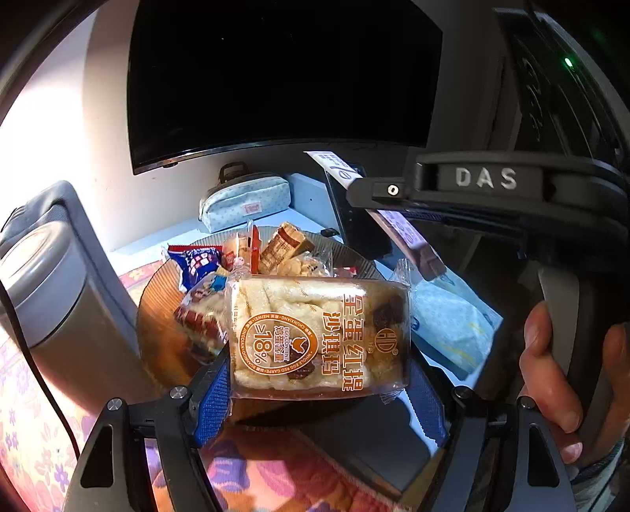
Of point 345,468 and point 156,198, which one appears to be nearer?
point 345,468

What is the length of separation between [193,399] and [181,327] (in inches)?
5.22

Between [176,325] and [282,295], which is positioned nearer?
[282,295]

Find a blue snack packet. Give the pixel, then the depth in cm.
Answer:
(197,262), 24.5 cm

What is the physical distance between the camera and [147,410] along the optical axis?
62 millimetres

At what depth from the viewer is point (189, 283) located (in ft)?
0.794

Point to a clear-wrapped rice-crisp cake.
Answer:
[319, 335]

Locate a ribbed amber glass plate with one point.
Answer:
(157, 315)

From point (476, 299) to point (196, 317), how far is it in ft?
1.060

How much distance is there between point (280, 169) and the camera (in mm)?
557

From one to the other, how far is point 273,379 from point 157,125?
0.366m

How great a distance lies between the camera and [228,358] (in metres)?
0.096

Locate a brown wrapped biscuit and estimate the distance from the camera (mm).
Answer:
(285, 246), 280 mm

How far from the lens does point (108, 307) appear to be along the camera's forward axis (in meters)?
0.136

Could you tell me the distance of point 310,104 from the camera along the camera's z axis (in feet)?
1.292

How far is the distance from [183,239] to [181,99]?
0.865 ft

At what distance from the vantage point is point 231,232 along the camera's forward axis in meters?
0.321

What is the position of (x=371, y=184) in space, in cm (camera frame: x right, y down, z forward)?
(3.0, -5.1, 12.2)

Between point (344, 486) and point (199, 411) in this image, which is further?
point (344, 486)

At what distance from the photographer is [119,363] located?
108 mm

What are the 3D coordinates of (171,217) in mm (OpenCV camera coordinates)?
(-308, -130, 437)
